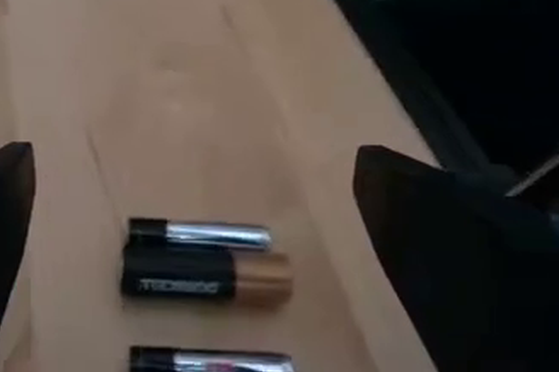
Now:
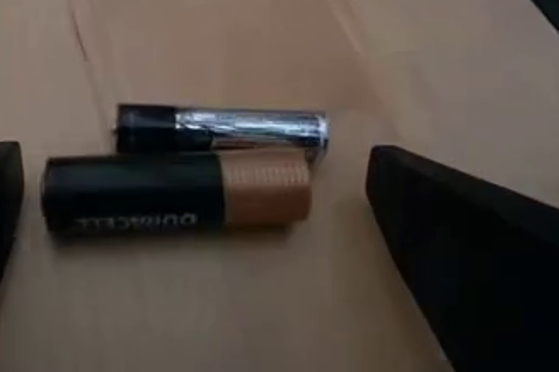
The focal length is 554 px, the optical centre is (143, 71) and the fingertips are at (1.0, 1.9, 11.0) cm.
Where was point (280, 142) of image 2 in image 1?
[242, 245]
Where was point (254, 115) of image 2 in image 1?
[222, 227]
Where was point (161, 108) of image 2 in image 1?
[158, 221]
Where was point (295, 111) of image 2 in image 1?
[249, 225]
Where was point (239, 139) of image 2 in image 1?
[215, 243]
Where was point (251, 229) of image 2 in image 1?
[252, 305]
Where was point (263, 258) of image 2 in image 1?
[261, 324]
